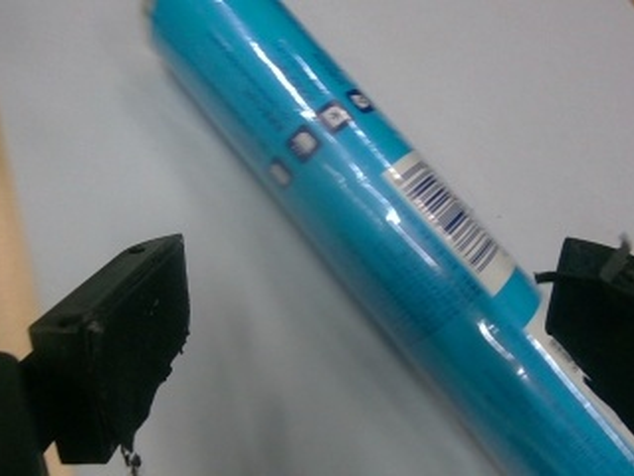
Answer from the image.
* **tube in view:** true
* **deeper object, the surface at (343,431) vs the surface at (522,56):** the surface at (522,56)
